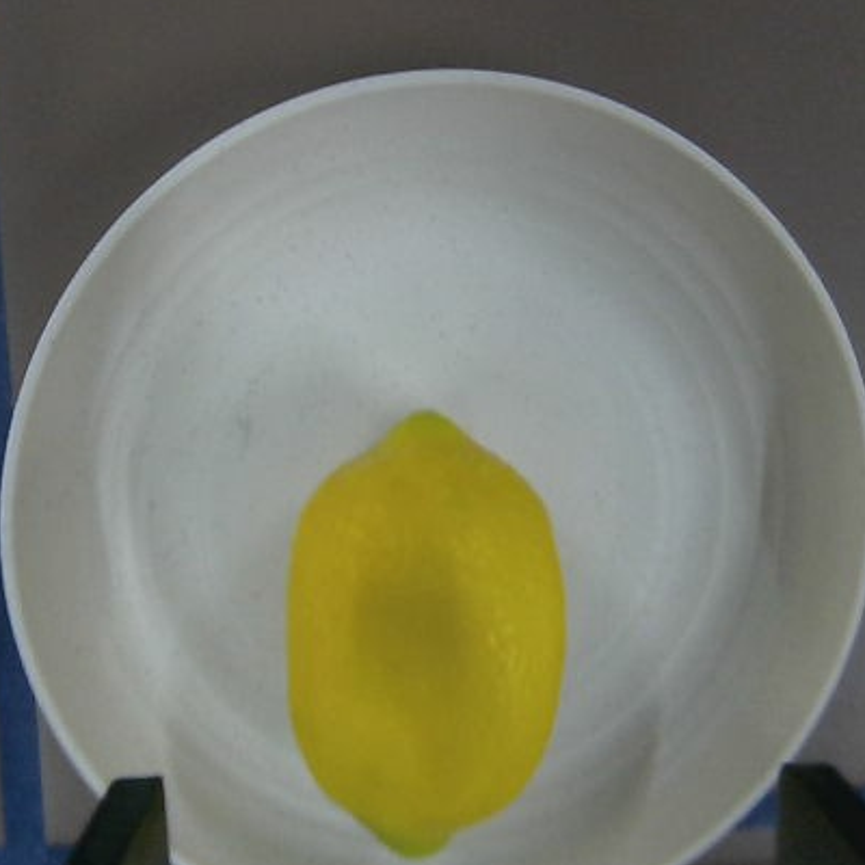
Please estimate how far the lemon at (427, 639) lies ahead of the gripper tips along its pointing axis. around 31 mm
